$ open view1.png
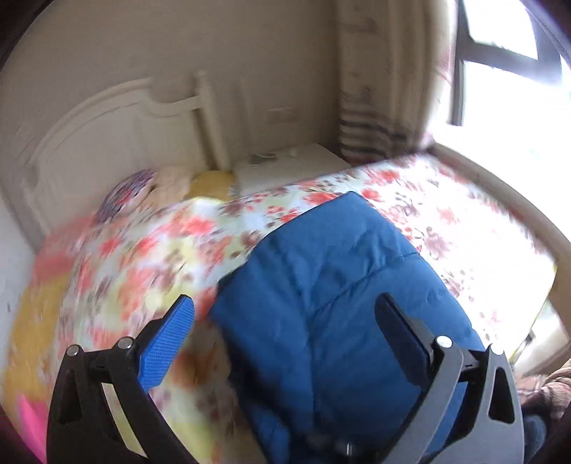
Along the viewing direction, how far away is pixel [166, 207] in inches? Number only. 19.3
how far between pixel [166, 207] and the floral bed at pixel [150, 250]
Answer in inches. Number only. 6.0
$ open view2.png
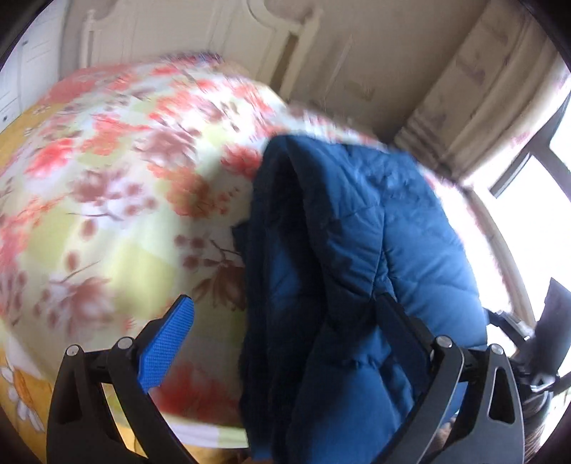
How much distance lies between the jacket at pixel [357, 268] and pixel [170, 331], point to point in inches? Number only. 4.0
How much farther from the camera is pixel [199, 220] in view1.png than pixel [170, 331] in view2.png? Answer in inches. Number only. 15.9
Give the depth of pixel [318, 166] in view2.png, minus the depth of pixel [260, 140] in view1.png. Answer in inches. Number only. -39.3
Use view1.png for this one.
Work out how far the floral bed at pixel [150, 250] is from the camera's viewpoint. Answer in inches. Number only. 14.8
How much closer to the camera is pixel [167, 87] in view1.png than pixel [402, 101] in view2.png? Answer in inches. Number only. 7.5
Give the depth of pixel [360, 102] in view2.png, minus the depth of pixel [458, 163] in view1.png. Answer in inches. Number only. 20.0
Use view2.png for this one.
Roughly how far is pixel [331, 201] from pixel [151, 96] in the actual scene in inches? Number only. 12.8
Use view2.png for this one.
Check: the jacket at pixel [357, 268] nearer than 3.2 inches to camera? No
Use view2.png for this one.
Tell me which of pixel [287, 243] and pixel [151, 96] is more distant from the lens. pixel [151, 96]
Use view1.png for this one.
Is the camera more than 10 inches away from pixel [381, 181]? Yes
